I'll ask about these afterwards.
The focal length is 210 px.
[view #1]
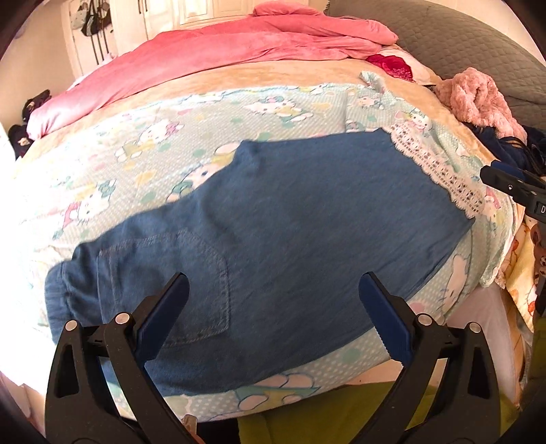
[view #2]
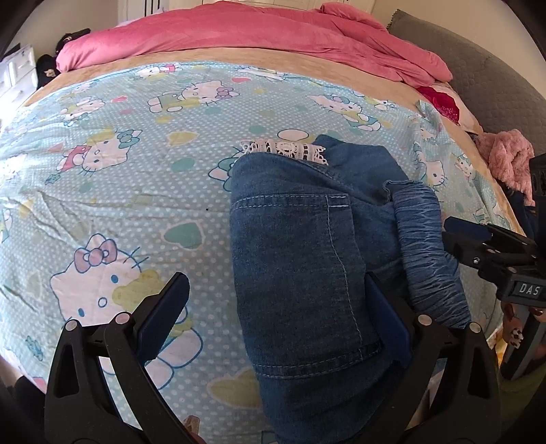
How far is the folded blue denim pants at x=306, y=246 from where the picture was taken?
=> Approx. 0.105 m.
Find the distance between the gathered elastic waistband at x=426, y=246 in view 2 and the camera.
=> Approx. 0.093 m.
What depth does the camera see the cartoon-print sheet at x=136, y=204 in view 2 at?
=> Approx. 0.147 m.
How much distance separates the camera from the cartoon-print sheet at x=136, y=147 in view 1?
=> Approx. 0.293 m.
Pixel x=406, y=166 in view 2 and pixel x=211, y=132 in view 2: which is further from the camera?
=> Pixel x=406, y=166 in view 2.
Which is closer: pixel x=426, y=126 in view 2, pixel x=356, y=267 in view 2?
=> Pixel x=356, y=267 in view 2.
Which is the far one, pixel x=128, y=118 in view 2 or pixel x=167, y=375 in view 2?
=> Pixel x=128, y=118 in view 2.
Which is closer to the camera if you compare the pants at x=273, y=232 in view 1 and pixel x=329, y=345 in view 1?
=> Pixel x=329, y=345 in view 1.
